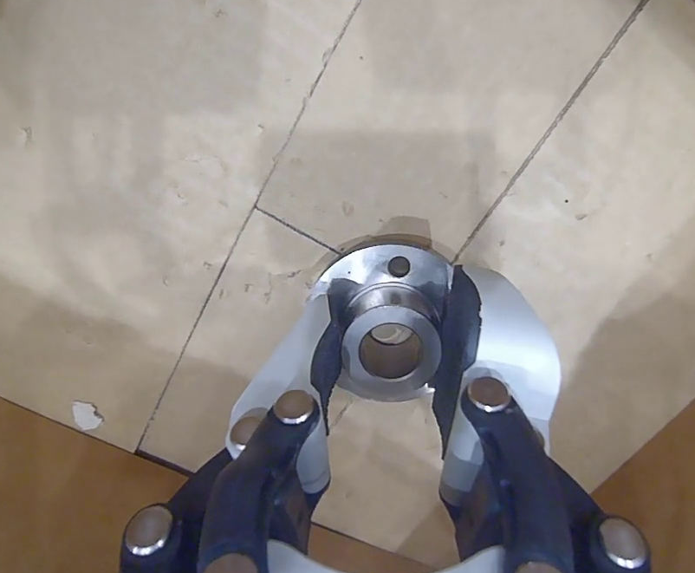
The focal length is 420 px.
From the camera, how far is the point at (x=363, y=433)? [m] About 0.153 meters from the camera.
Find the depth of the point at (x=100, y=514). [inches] Roughly 5.6 inches from the viewpoint.
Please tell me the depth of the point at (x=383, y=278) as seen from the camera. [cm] That's 11.7 centimeters.
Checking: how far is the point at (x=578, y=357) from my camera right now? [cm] I'd say 14.1 centimeters.
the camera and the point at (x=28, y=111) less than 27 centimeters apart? yes
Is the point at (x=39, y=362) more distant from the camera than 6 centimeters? yes
